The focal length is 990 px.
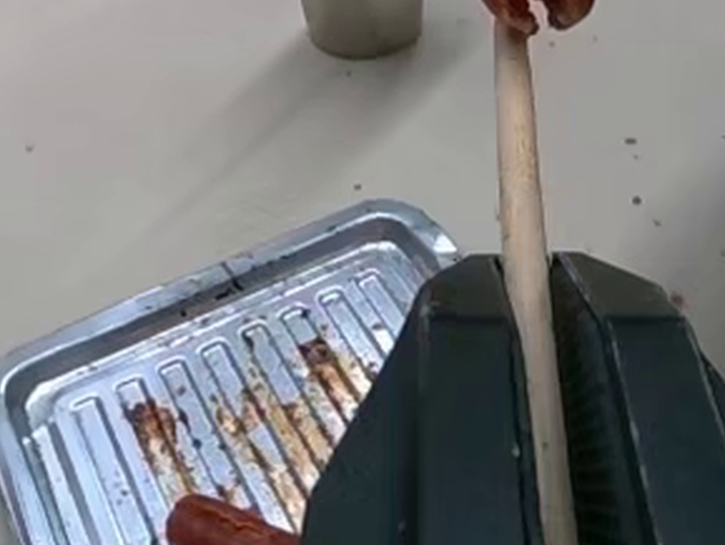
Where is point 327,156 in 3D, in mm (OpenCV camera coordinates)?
(-12, -41, 351)

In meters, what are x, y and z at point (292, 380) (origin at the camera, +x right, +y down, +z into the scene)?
(-0.019, 0.030, 0.278)

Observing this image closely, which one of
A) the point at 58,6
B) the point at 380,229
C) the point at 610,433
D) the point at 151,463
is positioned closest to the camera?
the point at 610,433

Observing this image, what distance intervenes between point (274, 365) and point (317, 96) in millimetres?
132

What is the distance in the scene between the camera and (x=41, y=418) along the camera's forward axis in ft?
0.90

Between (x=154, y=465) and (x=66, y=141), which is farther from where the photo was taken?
(x=66, y=141)

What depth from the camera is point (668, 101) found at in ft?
1.18

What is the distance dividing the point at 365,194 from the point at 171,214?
0.209ft

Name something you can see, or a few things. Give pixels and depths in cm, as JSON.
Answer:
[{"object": "wooden skewer", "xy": [523, 224], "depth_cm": 10.0}]

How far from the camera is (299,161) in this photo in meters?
0.35

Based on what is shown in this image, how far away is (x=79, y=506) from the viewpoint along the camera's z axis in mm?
255

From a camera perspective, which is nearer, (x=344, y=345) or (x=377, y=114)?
(x=344, y=345)

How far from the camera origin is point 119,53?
0.40 metres

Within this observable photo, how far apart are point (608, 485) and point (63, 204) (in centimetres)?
29.9

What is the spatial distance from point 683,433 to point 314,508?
25 mm

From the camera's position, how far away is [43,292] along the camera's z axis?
311mm

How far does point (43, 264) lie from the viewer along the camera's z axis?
0.32m

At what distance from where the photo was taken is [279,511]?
25.0 cm
